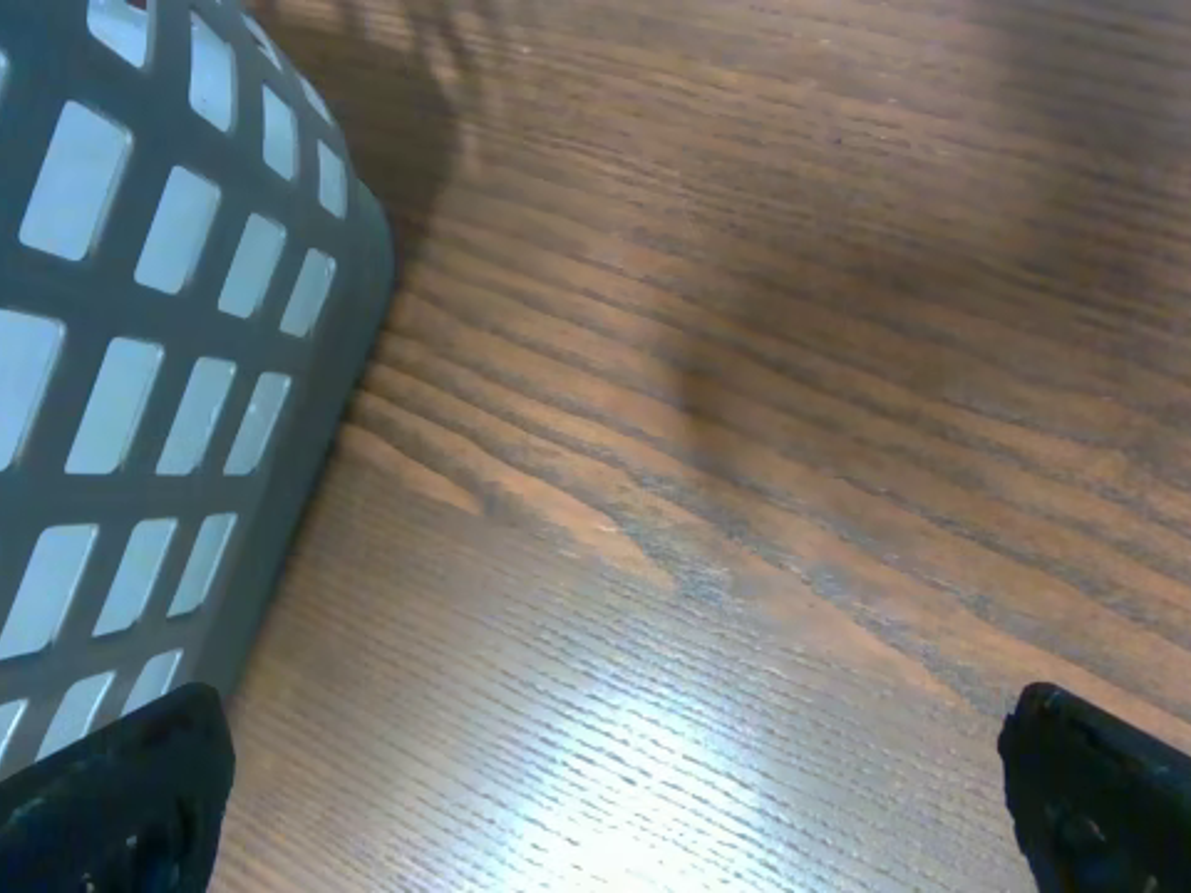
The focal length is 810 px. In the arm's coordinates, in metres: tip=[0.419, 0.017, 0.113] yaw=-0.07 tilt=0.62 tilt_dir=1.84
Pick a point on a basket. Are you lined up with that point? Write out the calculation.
Basket: pixel (55, 447)
Going straight down, the gripper lands at: (705, 633)
Offset right in the image ~ -0.092 m
Offset up in the image ~ 0.037 m
Image right, in the arm's axes = (cos(yaw), sin(yaw)) = (cos(-0.07), sin(-0.07)) = (0.998, -0.070)
Image up, in the arm's axes = (-sin(yaw), cos(yaw)) = (0.070, 0.998)
Move = offset right * image right + offset up * image up = -0.092 * (0.998, -0.070) + 0.037 * (0.070, 0.998) = (-0.089, 0.043) m
Target = tip + move = (0.419, 0.017) + (-0.089, 0.043) = (0.330, 0.060) m
Length of the move = sqrt((-0.089)**2 + 0.043**2) = 0.099 m
Lined up (within 0.02 m)? 0.099 >= 0.02, so no
